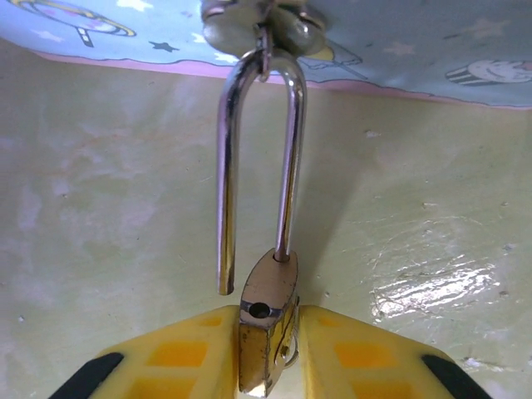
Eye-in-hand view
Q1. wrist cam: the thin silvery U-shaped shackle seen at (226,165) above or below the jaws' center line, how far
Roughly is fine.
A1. 5 centimetres up.

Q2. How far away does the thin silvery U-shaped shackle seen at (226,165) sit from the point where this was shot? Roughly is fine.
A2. ~7 centimetres.

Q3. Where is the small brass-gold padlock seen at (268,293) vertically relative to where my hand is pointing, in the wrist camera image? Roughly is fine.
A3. 1 centimetre up.

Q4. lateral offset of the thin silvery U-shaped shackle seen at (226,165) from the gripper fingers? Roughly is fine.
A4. 1 centimetre left.

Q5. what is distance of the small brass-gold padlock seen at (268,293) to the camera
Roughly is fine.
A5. ~8 centimetres.

